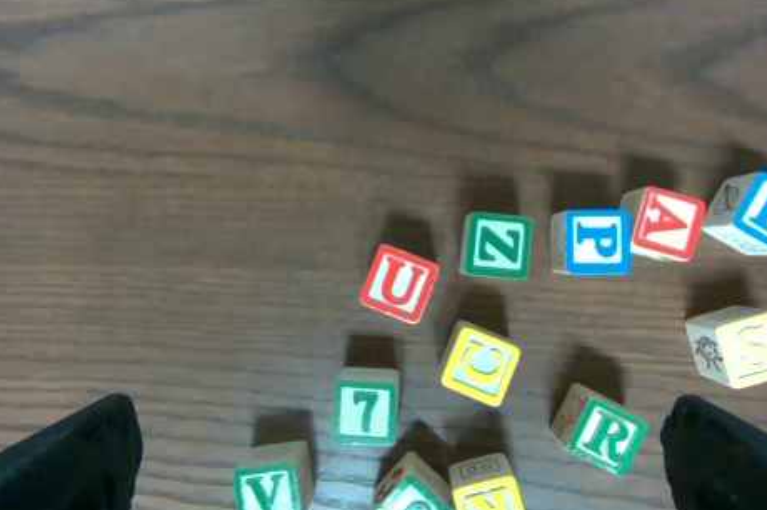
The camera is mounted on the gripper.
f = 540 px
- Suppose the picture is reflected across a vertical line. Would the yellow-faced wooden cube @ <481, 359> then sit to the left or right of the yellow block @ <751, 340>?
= right
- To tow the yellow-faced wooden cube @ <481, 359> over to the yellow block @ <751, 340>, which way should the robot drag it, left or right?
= right
